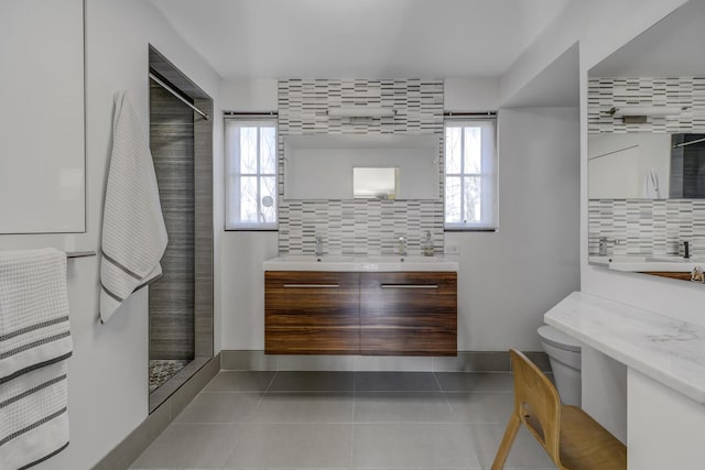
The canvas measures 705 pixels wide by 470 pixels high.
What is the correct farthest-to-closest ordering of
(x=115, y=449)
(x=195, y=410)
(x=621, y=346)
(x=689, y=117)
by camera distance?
1. (x=195, y=410)
2. (x=115, y=449)
3. (x=689, y=117)
4. (x=621, y=346)

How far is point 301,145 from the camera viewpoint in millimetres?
2939

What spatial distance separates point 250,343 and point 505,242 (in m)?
2.28

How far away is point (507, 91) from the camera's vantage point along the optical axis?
9.02 ft

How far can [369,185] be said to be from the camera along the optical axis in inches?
115

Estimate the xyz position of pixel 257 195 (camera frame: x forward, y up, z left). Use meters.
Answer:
(3.00, 0.34, 0.81)

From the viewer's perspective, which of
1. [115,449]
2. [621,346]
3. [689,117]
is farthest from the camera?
[115,449]

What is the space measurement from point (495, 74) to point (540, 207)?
3.73 feet

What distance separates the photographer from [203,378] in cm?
260

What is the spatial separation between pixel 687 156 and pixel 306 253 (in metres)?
2.36

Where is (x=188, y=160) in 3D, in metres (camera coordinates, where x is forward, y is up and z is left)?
(2.77, 0.59, 1.28)

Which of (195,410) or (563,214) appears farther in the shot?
(563,214)

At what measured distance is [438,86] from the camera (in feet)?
9.59

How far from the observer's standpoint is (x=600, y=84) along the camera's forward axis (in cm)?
165

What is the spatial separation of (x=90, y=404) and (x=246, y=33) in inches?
84.7

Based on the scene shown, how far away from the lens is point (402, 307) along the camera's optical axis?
232 cm

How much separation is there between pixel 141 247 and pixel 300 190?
1461 mm

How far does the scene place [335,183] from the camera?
9.61ft

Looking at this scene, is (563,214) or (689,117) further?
(563,214)

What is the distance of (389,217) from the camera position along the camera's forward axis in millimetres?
2949

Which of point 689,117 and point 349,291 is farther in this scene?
point 349,291

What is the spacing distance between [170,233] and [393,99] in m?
2.09

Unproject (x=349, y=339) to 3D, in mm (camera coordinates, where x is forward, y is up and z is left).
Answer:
(2324, -688, 18)
